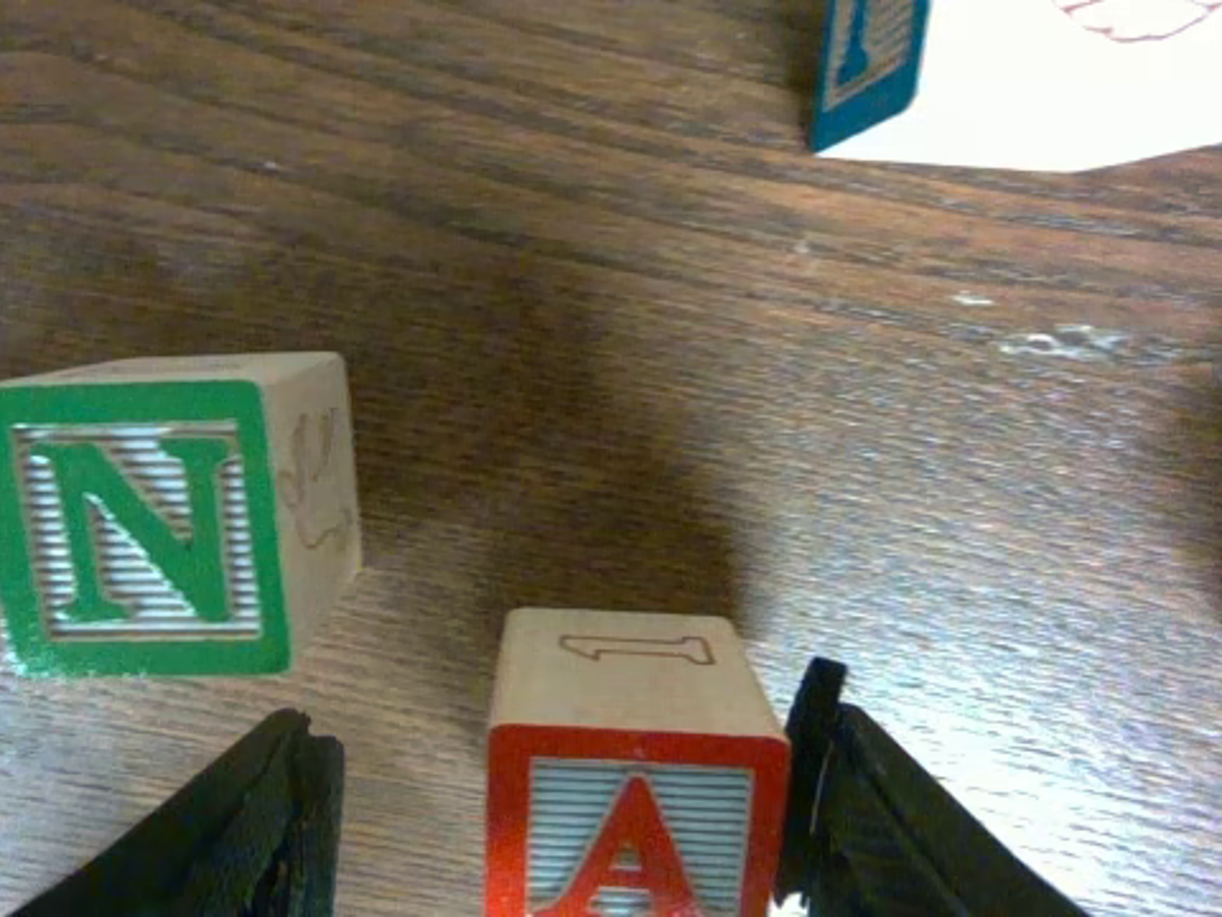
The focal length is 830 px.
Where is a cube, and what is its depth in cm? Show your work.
Position in the image: (640, 750)
Endpoints: (490, 762), (787, 762)
Span in the image = 787 - 490 = 297 px
Physical span ≈ 3.0 cm
Depth = focal length * physical span / span in the image = 830 * 3.0 / 297 = 8.4 cm
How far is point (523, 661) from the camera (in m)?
0.098
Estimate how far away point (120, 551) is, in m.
0.081
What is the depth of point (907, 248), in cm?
10.1
